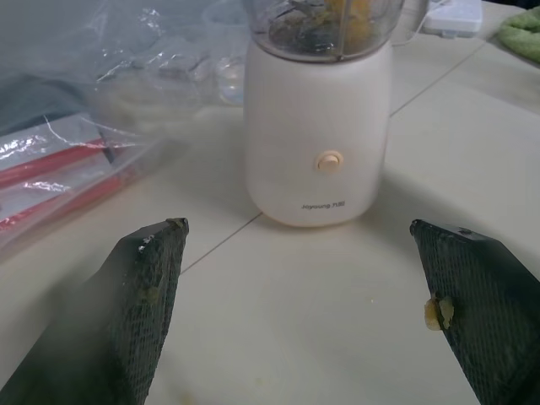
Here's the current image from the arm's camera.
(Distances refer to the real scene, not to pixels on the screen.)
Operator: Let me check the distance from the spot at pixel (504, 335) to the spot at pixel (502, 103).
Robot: 0.48 m
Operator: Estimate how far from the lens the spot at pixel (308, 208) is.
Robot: 0.29 m
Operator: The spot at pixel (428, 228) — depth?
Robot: 0.09 m
